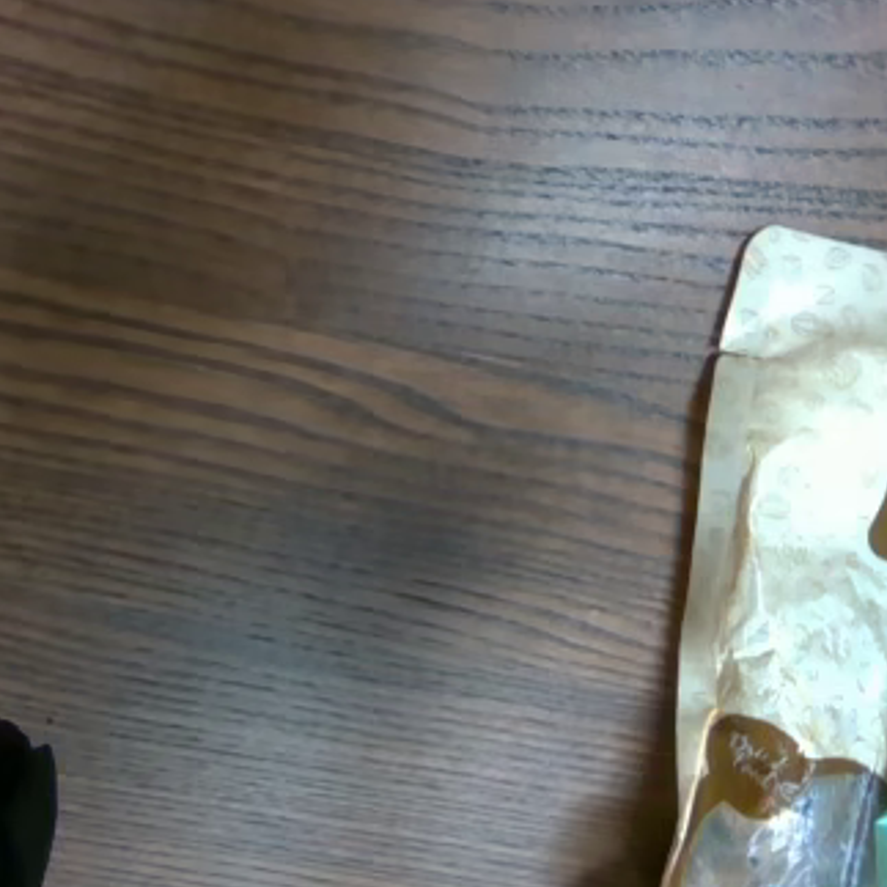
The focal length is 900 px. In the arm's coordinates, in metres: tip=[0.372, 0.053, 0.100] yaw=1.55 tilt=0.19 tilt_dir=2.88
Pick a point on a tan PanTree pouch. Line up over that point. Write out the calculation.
Tan PanTree pouch: at (885, 355)
Where the gripper would land: (437, 480)
Offset right in the image ≈ 0.093 m
Offset up in the image ≈ 0.030 m
Image right, in the arm's axes = (cos(yaw), sin(yaw)) = (cos(1.55), sin(1.55)) = (0.021, 1.000)
Image up, in the arm's axes = (-sin(yaw), cos(yaw)) = (-1.000, 0.021)
Move = offset right × image right + offset up × image up = 0.093 × (0.021, 1.000) + 0.030 × (-1.000, 0.021) = (-0.028, 0.094) m
Goal = tip + move = (0.372, 0.053) + (-0.028, 0.094) = (0.344, 0.147) m
Length of the move = √((-0.028)² + 0.094²) = 0.098 m
Lined up already (within 0.02 m)? 0.098 ≥ 0.02, so no
